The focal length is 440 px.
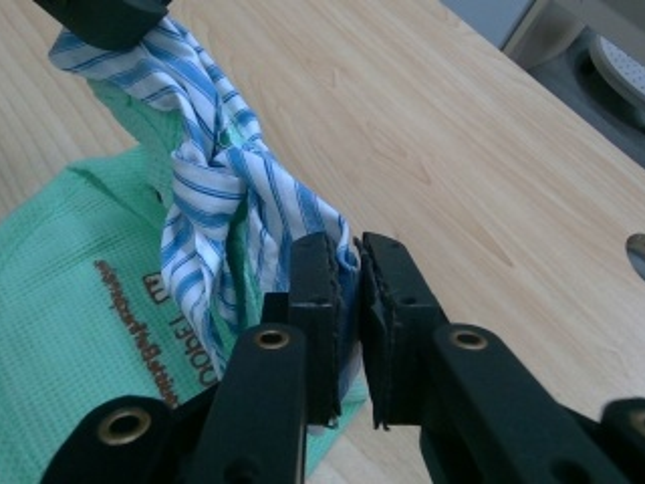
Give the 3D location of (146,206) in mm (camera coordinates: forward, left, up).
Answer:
(213, 87, 17)

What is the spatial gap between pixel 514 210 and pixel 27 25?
1.093 ft

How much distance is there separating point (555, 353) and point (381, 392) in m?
0.199

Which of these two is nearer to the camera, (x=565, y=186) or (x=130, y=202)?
(x=130, y=202)

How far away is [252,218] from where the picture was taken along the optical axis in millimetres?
100

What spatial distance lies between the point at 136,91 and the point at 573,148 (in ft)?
1.108

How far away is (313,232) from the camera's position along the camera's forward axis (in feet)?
0.313

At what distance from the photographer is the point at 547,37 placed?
1.396m

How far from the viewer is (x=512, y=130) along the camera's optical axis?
1.100ft

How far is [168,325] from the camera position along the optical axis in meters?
0.187

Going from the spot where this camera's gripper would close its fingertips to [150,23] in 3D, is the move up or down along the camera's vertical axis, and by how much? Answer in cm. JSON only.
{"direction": "up", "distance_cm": 5.6}

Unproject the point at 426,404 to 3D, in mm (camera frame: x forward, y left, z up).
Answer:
(74, -18, -27)

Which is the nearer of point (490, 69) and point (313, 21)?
point (313, 21)

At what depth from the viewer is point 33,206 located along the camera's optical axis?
20.1 cm

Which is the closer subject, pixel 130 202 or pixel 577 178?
pixel 130 202

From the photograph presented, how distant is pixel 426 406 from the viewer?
0.074m

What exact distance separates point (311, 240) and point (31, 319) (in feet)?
0.486

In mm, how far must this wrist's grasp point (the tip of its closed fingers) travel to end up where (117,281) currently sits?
125

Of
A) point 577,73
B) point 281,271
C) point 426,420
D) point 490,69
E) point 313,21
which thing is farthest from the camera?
point 577,73

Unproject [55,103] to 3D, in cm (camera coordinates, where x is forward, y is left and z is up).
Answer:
(24.2, 15.2, 7.9)

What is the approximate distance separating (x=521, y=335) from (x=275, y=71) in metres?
0.228

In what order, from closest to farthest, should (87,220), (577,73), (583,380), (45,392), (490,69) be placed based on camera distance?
(45,392), (87,220), (583,380), (490,69), (577,73)

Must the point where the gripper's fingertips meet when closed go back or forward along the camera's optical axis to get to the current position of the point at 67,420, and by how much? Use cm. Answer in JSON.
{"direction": "forward", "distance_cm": 4.8}

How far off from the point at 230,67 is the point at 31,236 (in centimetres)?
16.9

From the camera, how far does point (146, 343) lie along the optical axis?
18.1cm

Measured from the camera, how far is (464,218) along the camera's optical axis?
0.273 meters

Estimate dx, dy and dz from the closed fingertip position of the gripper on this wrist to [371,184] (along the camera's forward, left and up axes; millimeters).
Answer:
(157, -25, 44)
